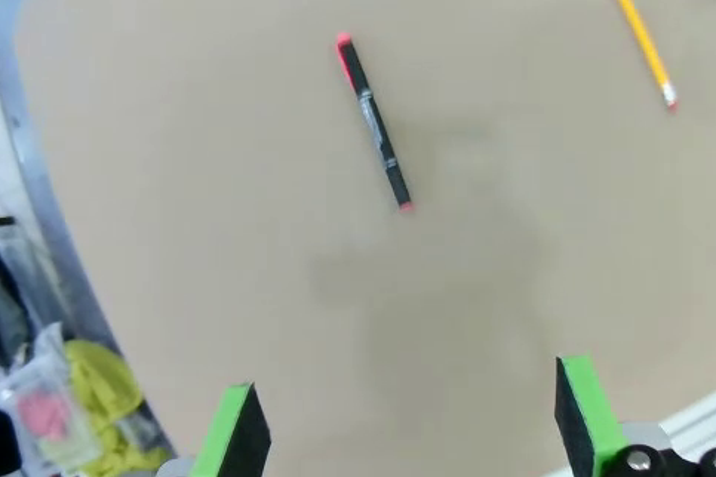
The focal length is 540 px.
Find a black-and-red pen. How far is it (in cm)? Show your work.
Location: (371, 123)
Opposite edges: (340, 36), (409, 208)
Span in the image = sqrt((409 - 340)^2 + (208 - 36)^2) = 185 px
Actual span: about 13.8 cm
Depth = focal length * actual span / span in the image = 540 * 13.8 / 185 = 40.3 cm
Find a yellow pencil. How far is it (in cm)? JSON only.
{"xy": [627, 2], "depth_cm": 35.7}
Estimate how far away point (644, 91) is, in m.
0.368
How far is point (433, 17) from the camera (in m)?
0.379
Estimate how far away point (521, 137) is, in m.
0.382
